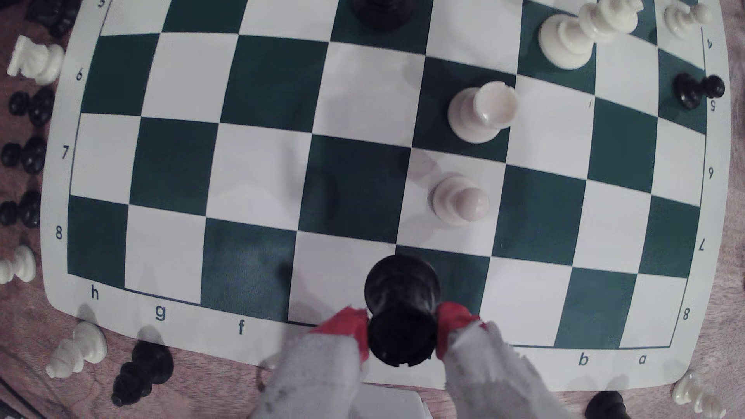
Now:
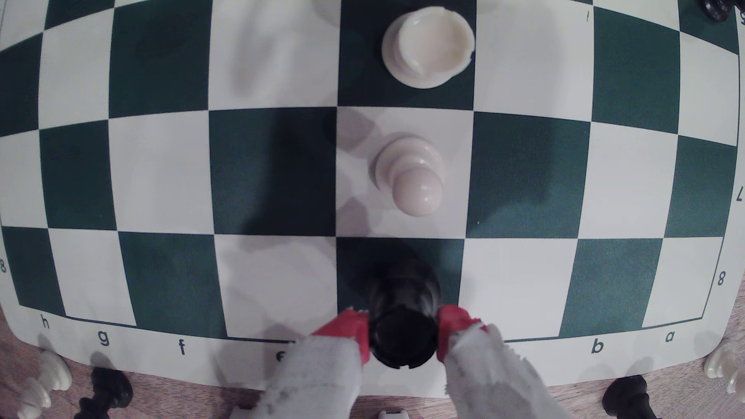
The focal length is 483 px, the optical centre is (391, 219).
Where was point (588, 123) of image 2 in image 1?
[584, 181]
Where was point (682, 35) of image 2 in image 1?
[660, 120]
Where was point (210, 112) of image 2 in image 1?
[313, 135]
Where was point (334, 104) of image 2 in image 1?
[409, 145]
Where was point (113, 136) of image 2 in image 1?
[220, 137]
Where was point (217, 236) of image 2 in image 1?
[299, 233]
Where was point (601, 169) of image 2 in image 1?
[592, 215]
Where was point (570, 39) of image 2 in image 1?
[577, 117]
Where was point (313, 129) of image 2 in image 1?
[391, 161]
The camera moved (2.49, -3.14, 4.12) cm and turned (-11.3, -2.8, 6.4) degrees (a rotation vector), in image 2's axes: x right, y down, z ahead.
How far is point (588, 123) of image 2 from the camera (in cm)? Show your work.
Match in image 1: (584, 181)
Lens distortion: too large to triangulate
Estimated depth ≈ 12.7 cm
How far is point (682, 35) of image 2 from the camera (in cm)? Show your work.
Match in image 1: (660, 120)
Lens distortion: too large to triangulate
Estimated depth ≈ 11.6 cm
